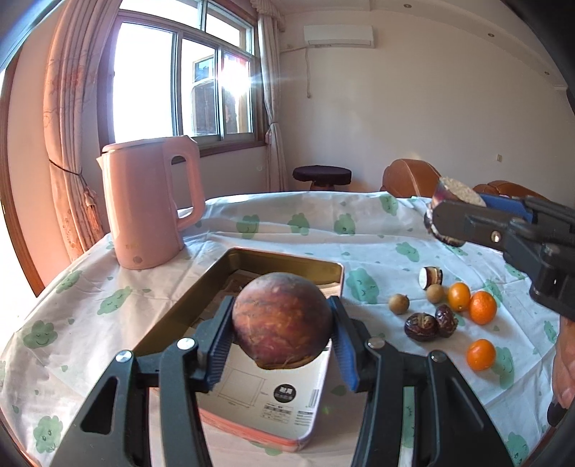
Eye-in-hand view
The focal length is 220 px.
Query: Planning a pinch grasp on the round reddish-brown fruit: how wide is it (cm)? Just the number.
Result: 4.4
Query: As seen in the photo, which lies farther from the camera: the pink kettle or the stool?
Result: stool
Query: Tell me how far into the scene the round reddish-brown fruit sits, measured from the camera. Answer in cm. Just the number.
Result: 8.3
